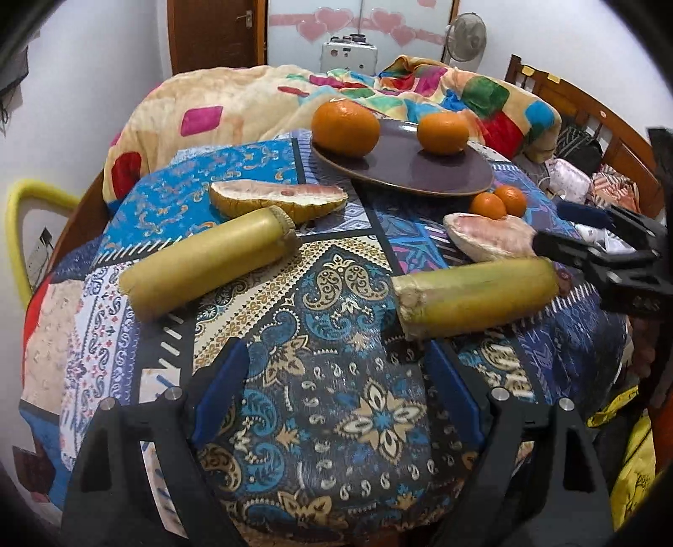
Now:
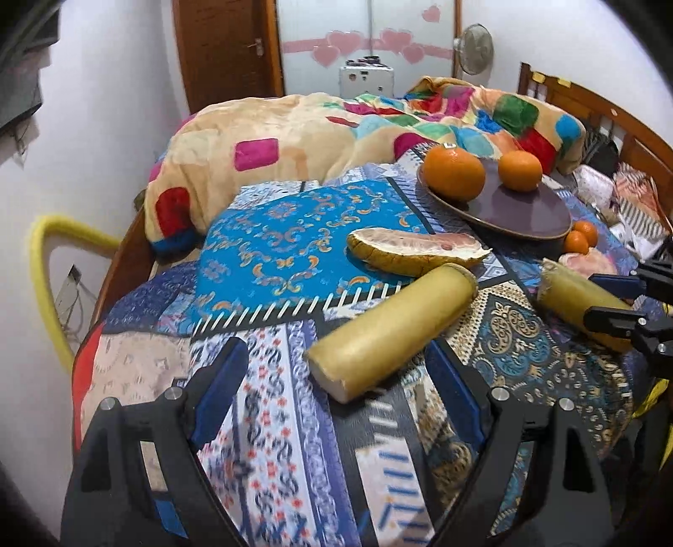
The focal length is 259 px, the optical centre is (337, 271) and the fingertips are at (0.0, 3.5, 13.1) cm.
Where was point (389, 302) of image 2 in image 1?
[193, 236]
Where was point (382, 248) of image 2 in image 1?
[225, 194]
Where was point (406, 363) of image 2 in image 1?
[204, 298]
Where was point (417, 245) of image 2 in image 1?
[259, 191]
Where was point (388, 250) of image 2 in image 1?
[228, 196]
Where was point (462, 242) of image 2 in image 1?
[319, 191]
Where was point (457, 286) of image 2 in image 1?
[263, 226]
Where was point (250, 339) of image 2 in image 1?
[115, 270]
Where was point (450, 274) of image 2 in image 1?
[261, 213]
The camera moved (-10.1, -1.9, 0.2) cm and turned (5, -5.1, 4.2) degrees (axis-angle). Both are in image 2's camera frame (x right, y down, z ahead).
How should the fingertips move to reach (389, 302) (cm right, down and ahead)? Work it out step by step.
Same point in image 1: (193, 236)
Lens distortion: too large to triangulate
Estimated depth ≈ 13.7 cm
Right of the camera = (x - centre x) * depth / focal length = (389 - 337) * 13.7 / 259 = 2.8 cm
Down from the camera = (y - centre y) * depth / focal length = (302 - 271) * 13.7 / 259 = 1.6 cm
From the fingertips = (right, down, depth) - fingertips = (2.8, 1.6, 13.7) - (0.0, 3.5, 13.1) = (2.8, -1.9, 0.6) cm
Between the fingers? maybe
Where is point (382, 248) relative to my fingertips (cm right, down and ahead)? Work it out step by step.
Same point in image 1: (225, 194)
Lens distortion: too large to triangulate
Estimated depth ≈ 18.0 cm
Right of the camera = (x - centre x) * depth / focal length = (382 - 337) * 18.0 / 259 = 3.1 cm
Down from the camera = (y - centre y) * depth / focal length = (248 - 271) * 18.0 / 259 = -1.6 cm
From the fingertips = (right, down, depth) - fingertips = (3.1, -1.6, 18.0) - (0.0, 3.5, 13.1) = (3.1, -5.1, 4.9) cm
Between the fingers? no
